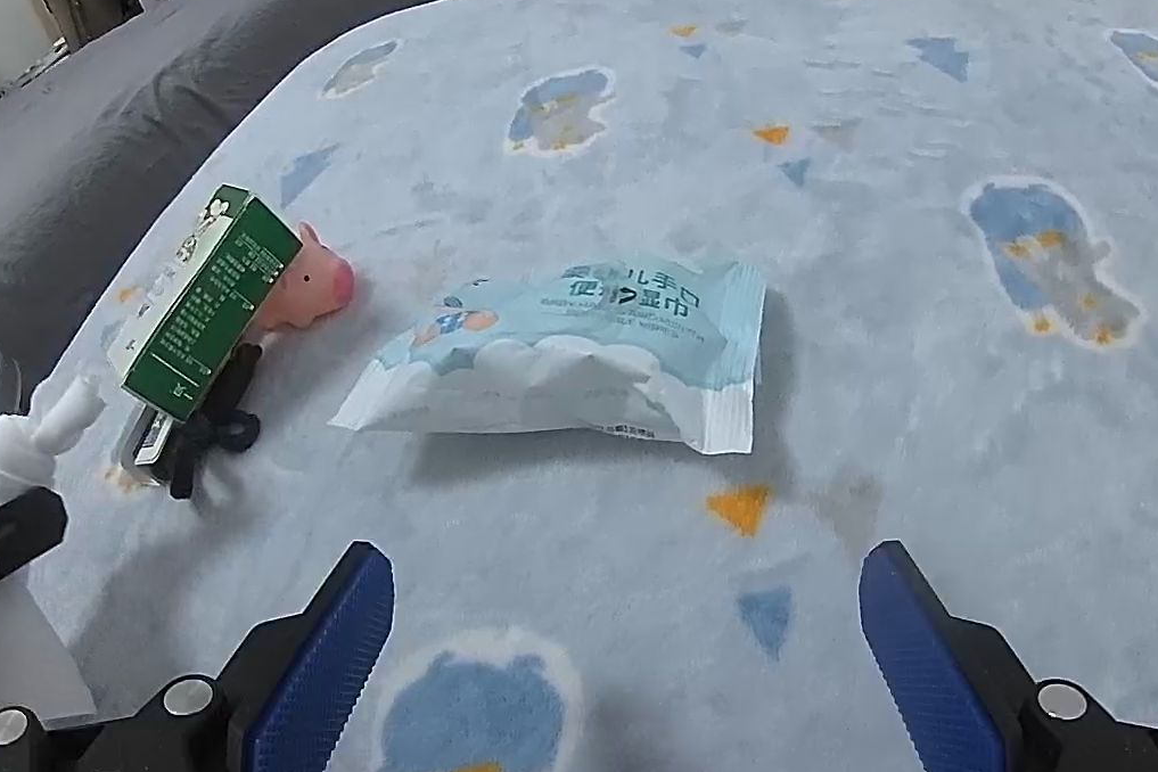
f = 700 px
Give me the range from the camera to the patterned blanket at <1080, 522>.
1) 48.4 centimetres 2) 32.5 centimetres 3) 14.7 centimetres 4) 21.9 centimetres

3

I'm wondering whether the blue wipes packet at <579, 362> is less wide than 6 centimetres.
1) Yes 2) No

1

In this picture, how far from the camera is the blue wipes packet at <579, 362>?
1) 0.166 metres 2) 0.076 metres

1

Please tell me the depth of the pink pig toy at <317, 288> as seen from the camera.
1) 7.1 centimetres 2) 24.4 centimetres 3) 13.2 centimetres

2

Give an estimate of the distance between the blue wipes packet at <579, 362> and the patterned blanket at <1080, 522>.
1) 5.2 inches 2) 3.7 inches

1

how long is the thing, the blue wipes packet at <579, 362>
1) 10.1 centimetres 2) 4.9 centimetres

1

